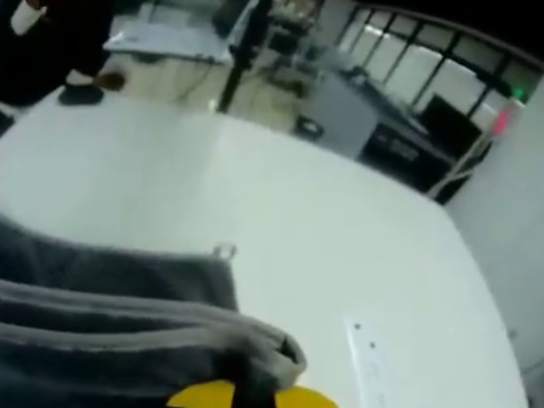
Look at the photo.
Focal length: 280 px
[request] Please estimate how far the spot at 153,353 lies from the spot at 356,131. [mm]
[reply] 2295 millimetres.
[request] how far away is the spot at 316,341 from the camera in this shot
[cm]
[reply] 28.7 centimetres.
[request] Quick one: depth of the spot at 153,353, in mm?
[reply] 100 millimetres.
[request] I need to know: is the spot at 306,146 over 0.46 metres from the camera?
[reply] Yes.
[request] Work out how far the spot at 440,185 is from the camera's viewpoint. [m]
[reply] 2.331 metres.
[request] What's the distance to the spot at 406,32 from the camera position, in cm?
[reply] 389.1 centimetres.
